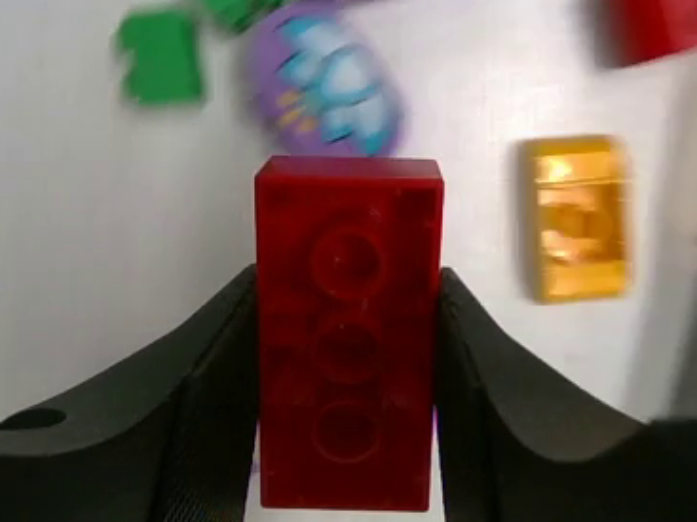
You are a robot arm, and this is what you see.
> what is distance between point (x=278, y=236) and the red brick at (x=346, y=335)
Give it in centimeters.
Best guess: 2.1 centimeters.
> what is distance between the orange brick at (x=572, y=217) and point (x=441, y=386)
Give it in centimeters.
Best guess: 16.7 centimeters.
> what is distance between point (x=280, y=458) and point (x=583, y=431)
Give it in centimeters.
Best guess: 7.4 centimeters.
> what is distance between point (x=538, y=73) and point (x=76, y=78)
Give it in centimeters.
Best guess: 17.3 centimeters.
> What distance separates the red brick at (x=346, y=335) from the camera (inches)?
Maybe 5.1 inches.
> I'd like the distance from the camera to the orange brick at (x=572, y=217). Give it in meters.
0.268 meters, roughly.
